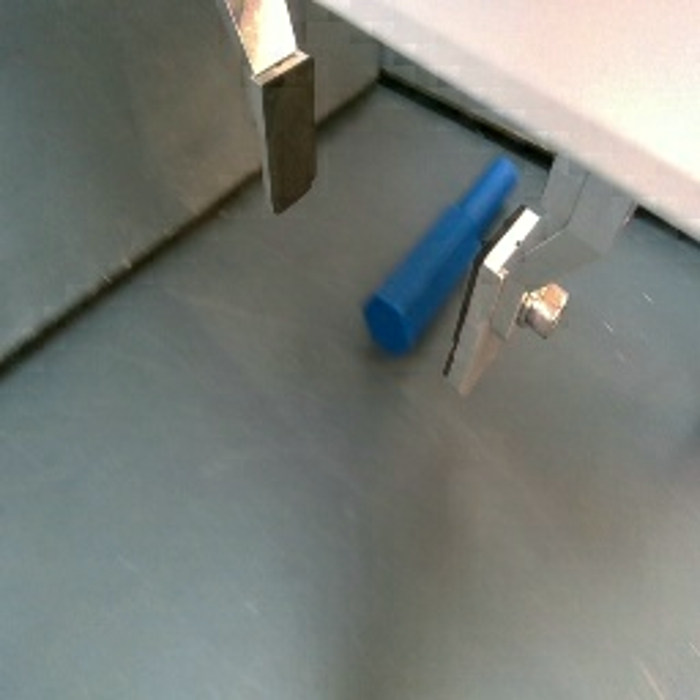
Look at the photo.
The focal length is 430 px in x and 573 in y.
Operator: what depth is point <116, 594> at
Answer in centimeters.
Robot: 12.8 cm
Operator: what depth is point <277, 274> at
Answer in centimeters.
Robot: 19.5 cm
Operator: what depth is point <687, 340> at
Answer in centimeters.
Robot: 17.3 cm
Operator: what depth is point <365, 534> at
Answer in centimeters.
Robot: 13.6 cm
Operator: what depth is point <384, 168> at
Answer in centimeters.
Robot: 23.4 cm
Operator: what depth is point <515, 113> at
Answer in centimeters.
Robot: 7.0 cm
